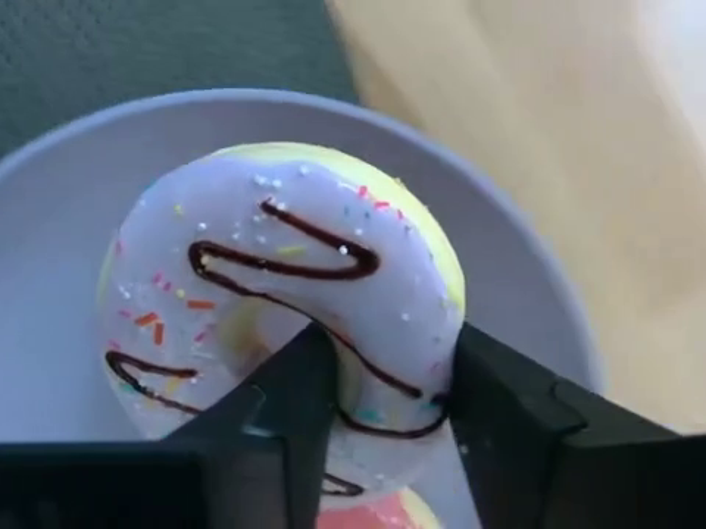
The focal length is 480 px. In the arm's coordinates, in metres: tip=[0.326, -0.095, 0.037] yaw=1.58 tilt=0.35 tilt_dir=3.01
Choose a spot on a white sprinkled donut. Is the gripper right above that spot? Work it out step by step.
White sprinkled donut: at (389, 373)
Where the gripper would land: (395, 345)
Gap right in the picture ≈ -0.004 m
Gap up in the picture ≈ -0.001 m
Picture right, in the arm's axes = (cos(yaw), sin(yaw)) = (cos(1.58), sin(1.58)) = (-0.009, 1.000)
Picture up, in the arm's axes = (-sin(yaw), cos(yaw)) = (-1.000, -0.009)
Move = gap right × picture right + gap up × picture up = -0.004 × (-0.009, 1.000) + (-0.001) × (-1.000, -0.009) = (0.001, -0.004) m
Goal = tip + move = (0.326, -0.095) + (0.001, -0.004) = (0.327, -0.099) m
Length of the move = √(0.001² + (-0.004)²) = 0.004 m
Lined up (within 0.02 m)? 0.004 < 0.02, so yes
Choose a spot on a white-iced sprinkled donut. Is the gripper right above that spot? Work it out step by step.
White-iced sprinkled donut: at (280, 294)
Where the gripper would land: (395, 345)
Gap right in the picture ≈ -0.024 m
Gap up in the picture ≈ 0.013 m
Picture right, in the arm's axes = (cos(yaw), sin(yaw)) = (cos(1.58), sin(1.58)) = (-0.009, 1.000)
Picture up, in the arm's axes = (-sin(yaw), cos(yaw)) = (-1.000, -0.009)
Move = gap right × picture right + gap up × picture up = -0.024 × (-0.009, 1.000) + 0.013 × (-1.000, -0.009) = (-0.013, -0.024) m
Goal = tip + move = (0.326, -0.095) + (-0.013, -0.024) = (0.313, -0.119) m
Length of the move = √((-0.013)² + (-0.024)²) = 0.027 m
Lined up (within 0.02 m)? 0.027 ≥ 0.02, so no
